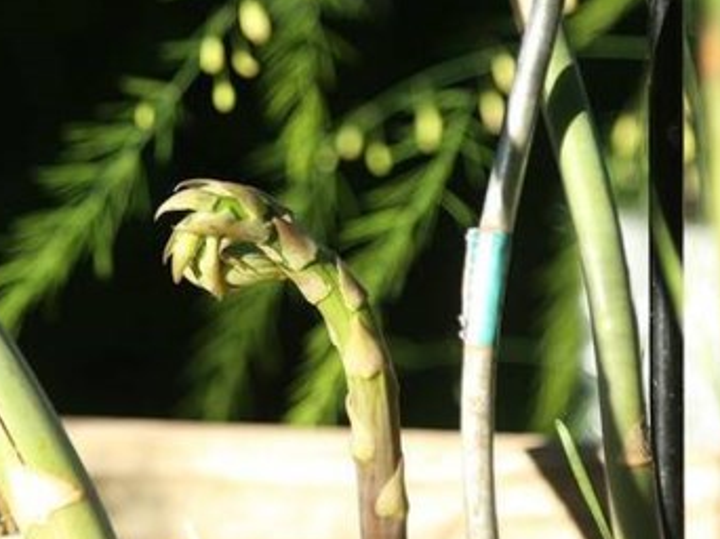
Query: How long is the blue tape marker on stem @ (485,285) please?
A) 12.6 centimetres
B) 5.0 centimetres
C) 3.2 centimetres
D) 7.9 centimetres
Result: C)
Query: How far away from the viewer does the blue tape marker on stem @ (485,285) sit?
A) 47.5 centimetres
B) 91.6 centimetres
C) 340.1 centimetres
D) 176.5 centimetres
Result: B)
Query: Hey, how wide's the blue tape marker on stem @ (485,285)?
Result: 1.1 centimetres
